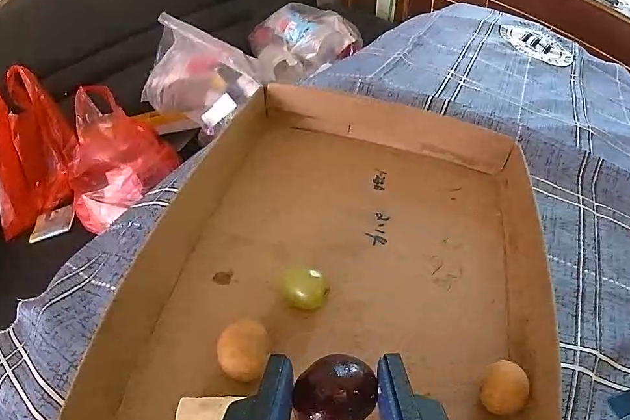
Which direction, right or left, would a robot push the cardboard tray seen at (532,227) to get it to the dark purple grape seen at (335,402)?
left
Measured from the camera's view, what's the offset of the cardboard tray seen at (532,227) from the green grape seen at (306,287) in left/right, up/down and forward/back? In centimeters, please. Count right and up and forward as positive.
14.0, 3.5, 3.1
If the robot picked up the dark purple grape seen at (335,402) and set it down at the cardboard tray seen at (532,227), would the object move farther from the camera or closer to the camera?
farther
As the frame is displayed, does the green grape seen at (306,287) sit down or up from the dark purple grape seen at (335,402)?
up
